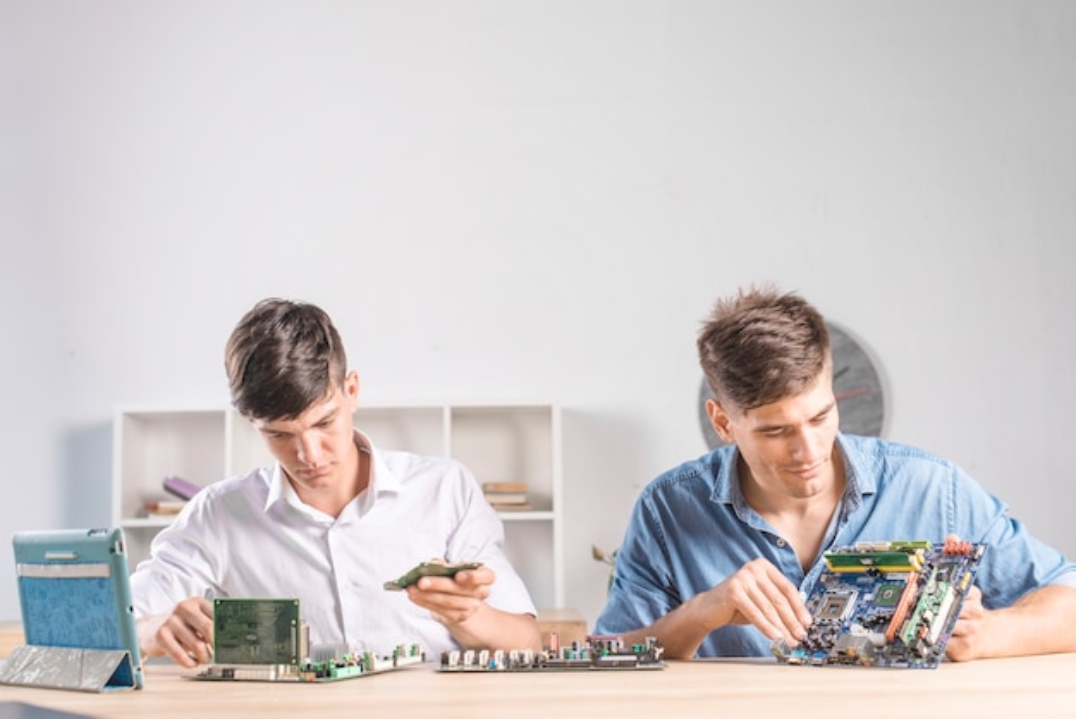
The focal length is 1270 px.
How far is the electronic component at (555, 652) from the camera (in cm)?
179.9
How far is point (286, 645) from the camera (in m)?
1.761
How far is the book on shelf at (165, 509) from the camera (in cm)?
415.2
